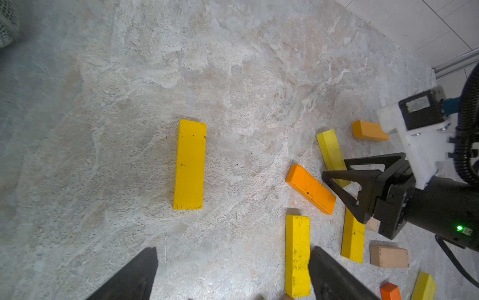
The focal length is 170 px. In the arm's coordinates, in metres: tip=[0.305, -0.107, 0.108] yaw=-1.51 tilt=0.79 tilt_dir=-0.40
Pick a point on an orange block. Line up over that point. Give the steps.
Orange block: at (300, 179)
Going straight down, the gripper lands at: (197, 227)
Error right in the image ≈ 0.134 m
Error up in the image ≈ 0.050 m
Image right, in the arm's axes = (cos(yaw), sin(yaw)) = (cos(-1.51), sin(-1.51)) = (0.061, -0.998)
Image up, in the arm's axes = (-sin(yaw), cos(yaw)) = (0.998, 0.061)
Move = error right × image right + error up × image up = 0.134 × (0.061, -0.998) + 0.050 × (0.998, 0.061) = (0.058, -0.131) m
Target = tip + move = (0.305, -0.107) + (0.058, -0.131) = (0.363, -0.238) m
Distance to move = √(0.058² + (-0.131)²) = 0.143 m
Lined up to begin with (within 0.02 m)? 0.143 ≥ 0.02, so no
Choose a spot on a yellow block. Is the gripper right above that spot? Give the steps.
Yellow block: at (192, 132)
Going straight down, the gripper lands at: (197, 227)
Error right in the image ≈ -0.012 m
Error up in the image ≈ 0.093 m
Image right, in the arm's axes = (cos(yaw), sin(yaw)) = (cos(-1.51), sin(-1.51)) = (0.061, -0.998)
Image up, in the arm's axes = (-sin(yaw), cos(yaw)) = (0.998, 0.061)
Move = error right × image right + error up × image up = -0.012 × (0.061, -0.998) + 0.093 × (0.998, 0.061) = (0.092, 0.018) m
Target = tip + move = (0.305, -0.107) + (0.092, 0.018) = (0.397, -0.089) m
Distance to move = √(0.092² + 0.018²) = 0.094 m
Lined up (within 0.02 m)? 0.094 ≥ 0.02, so no
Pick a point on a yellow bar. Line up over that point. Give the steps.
Yellow bar: at (353, 232)
Going straight down, the gripper lands at: (197, 227)
Error right in the image ≈ 0.234 m
Error up in the image ≈ -0.021 m
Image right, in the arm's axes = (cos(yaw), sin(yaw)) = (cos(-1.51), sin(-1.51)) = (0.061, -0.998)
Image up, in the arm's axes = (-sin(yaw), cos(yaw)) = (0.998, 0.061)
Move = error right × image right + error up × image up = 0.234 × (0.061, -0.998) + (-0.021) × (0.998, 0.061) = (-0.007, -0.235) m
Target = tip + move = (0.305, -0.107) + (-0.007, -0.235) = (0.298, -0.342) m
Distance to move = √((-0.007)² + (-0.235)²) = 0.235 m
Lined up to begin with (within 0.02 m)? 0.235 ≥ 0.02, so no
